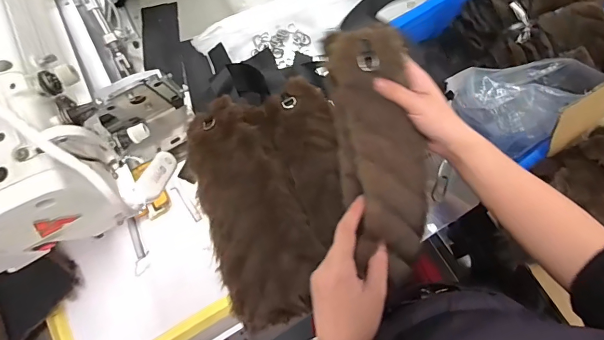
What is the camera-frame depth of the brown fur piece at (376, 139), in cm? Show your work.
Opposite edges: (363, 26), (400, 286)
Real size across the view ≈ 27.2 cm
Size in the image = √((400 − 363)² + (286 − 26)²) = 263 px
Focal length ≈ 390 px
Depth = focal length × real size ÷ size in the image = 390 × 27.2 ÷ 263 = 40.3 cm
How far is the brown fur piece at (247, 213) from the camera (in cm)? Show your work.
Opposite edges: (218, 99), (292, 319)
Real size across the view ≈ 28.3 cm
Size in the image = √((292 − 218)² + (319 − 99)²) = 232 px
Depth = focal length × real size ÷ size in the image = 390 × 28.3 ÷ 232 = 47.6 cm
